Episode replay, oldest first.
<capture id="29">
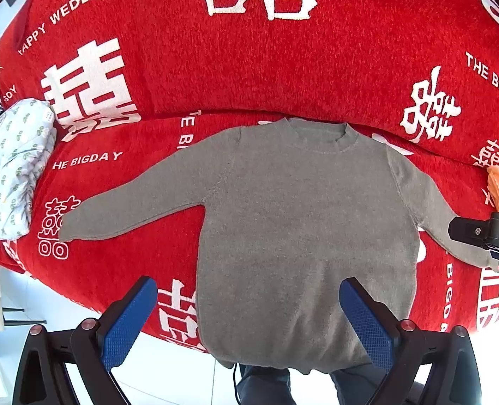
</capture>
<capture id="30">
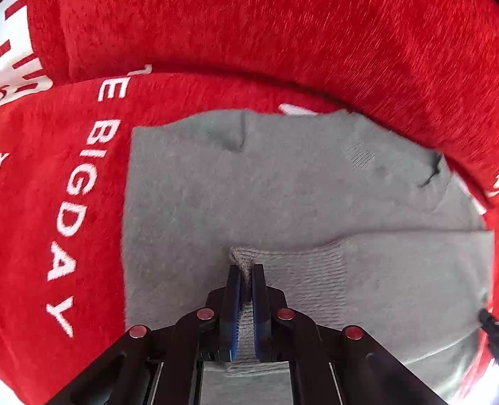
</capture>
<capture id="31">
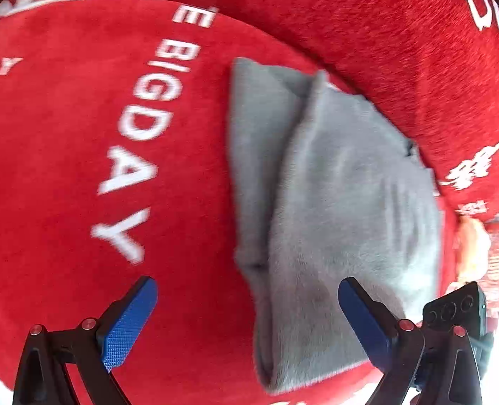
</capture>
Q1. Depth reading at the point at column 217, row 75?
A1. 13.7cm.

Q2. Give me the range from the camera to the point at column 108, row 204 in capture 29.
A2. 42.1cm.

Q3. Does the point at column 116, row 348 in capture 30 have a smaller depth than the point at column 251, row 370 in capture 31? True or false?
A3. True.

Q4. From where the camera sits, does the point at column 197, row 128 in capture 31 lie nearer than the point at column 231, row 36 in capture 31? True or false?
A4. True.

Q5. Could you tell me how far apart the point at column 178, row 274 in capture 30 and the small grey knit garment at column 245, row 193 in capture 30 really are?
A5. 6.2cm.

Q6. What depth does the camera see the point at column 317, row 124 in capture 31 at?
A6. 16.5cm.

